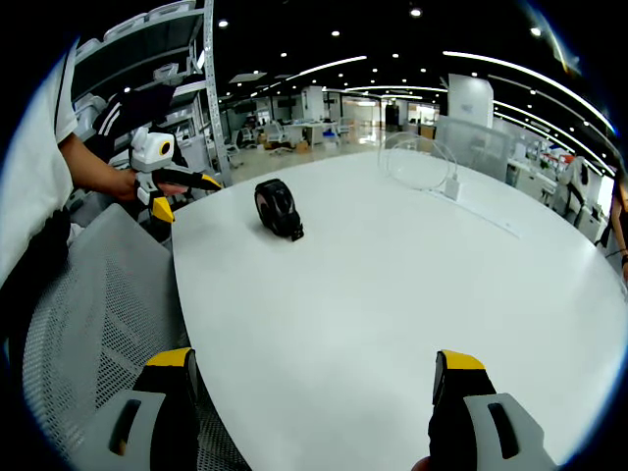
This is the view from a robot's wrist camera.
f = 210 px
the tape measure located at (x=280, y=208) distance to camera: 31.6 cm
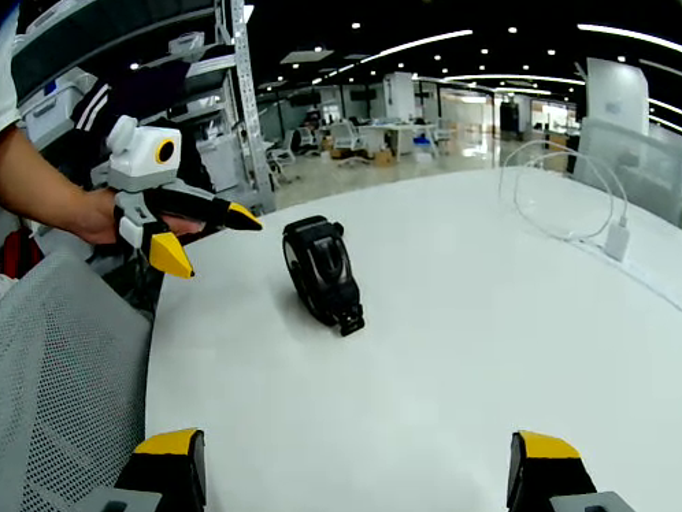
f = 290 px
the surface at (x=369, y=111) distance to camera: 568.9 cm
